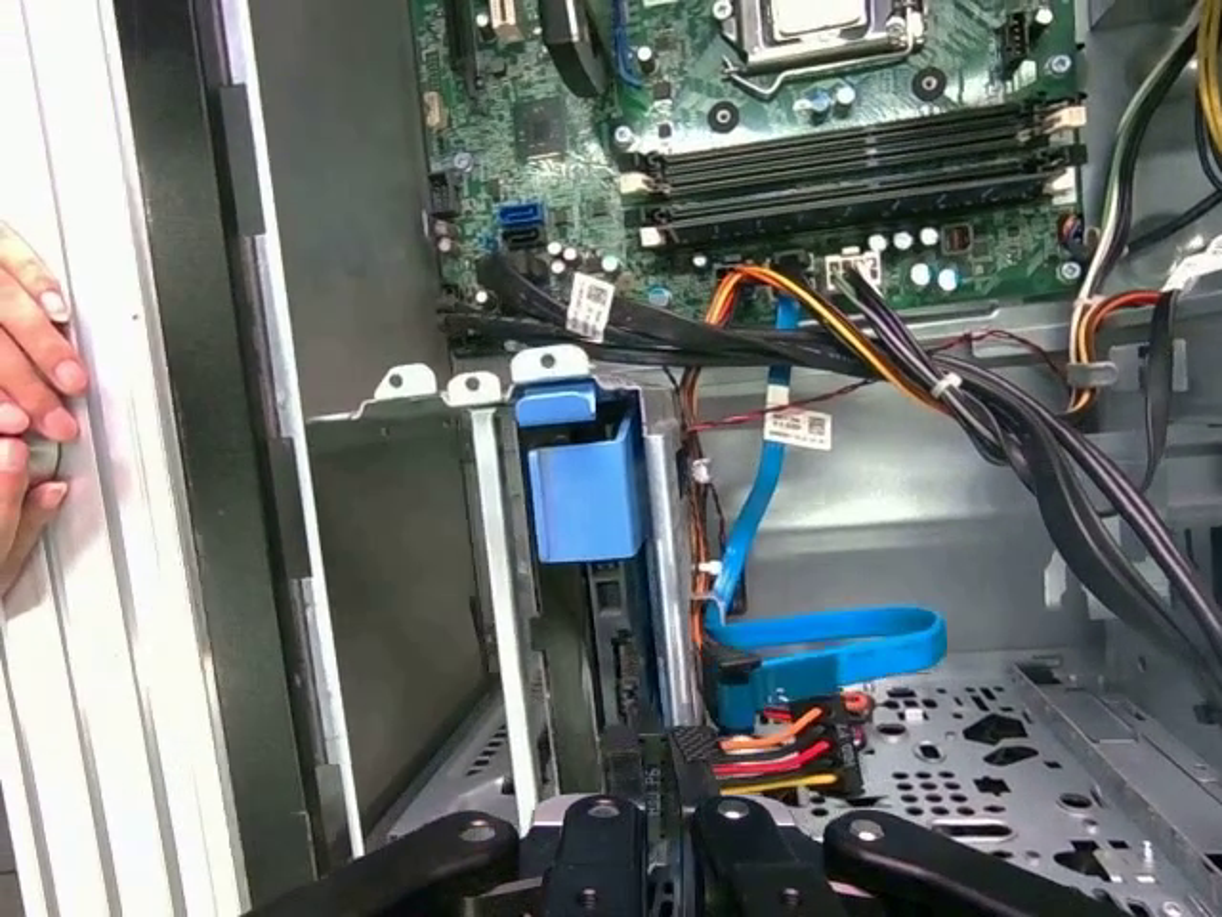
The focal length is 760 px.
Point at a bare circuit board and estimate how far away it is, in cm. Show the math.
Location: (913, 157)
Opposite edges: (430, 157), (1083, 157)
Span in the image = 1083 - 430 = 653 px
True span ~ 24.1 cm
Depth = focal length * true span / span in the image = 760 * 24.1 / 653 = 28.0 cm
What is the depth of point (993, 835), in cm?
20.4
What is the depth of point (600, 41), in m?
0.261
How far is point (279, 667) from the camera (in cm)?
16.7
